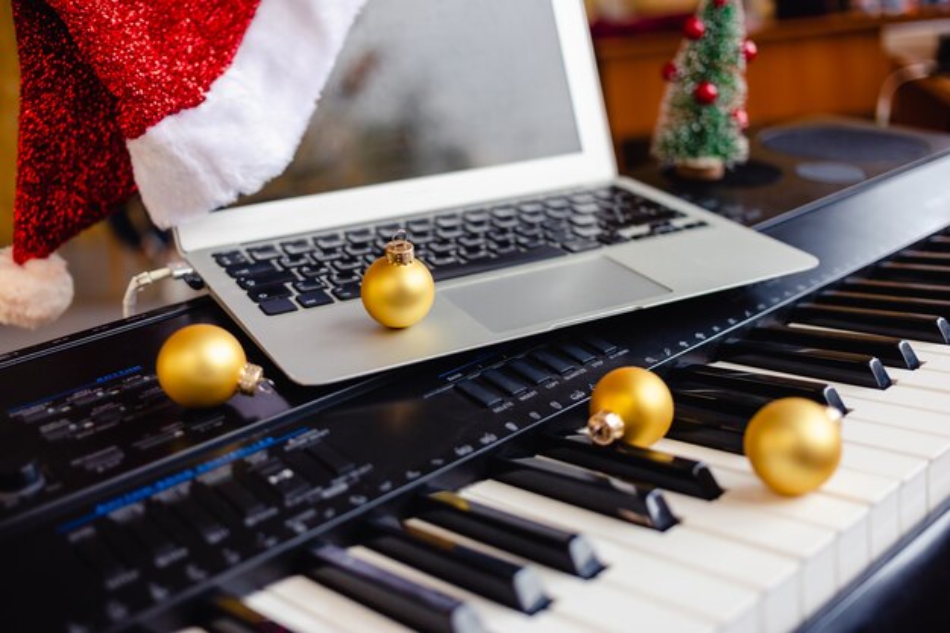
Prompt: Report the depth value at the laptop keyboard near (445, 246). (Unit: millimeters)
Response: ~931 millimeters

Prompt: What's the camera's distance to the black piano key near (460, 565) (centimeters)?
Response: ~64.9 centimeters

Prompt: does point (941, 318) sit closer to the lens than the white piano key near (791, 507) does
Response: nope

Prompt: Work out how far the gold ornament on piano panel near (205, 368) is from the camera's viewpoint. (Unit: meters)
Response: ~0.729 meters

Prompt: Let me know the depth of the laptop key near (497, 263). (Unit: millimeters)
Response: ~905 millimeters

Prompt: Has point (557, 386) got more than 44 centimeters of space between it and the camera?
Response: yep

